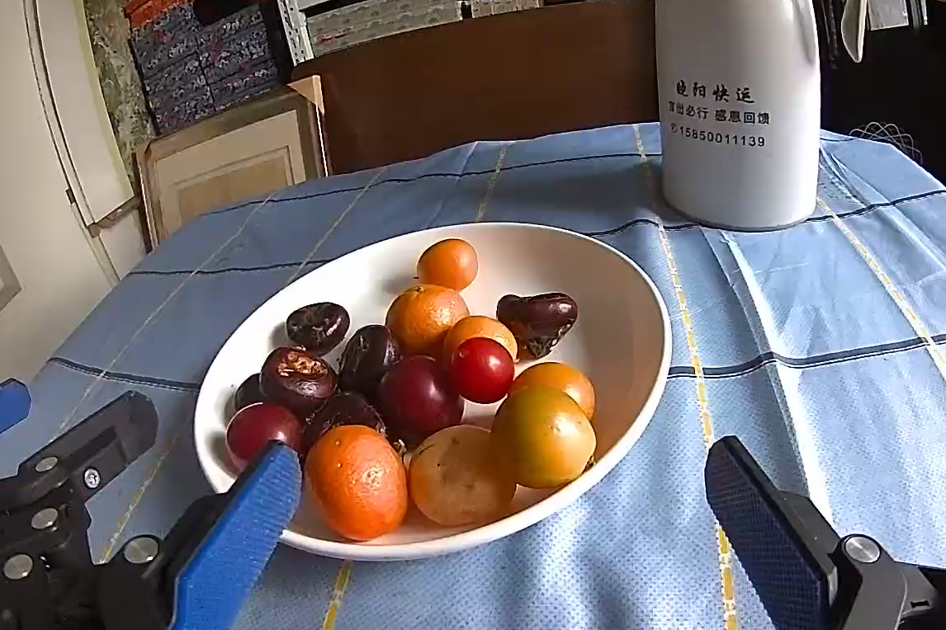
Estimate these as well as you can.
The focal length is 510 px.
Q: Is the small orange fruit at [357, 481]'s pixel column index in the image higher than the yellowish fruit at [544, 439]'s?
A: no
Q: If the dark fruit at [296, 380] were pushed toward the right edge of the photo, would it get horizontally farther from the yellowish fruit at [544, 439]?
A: no
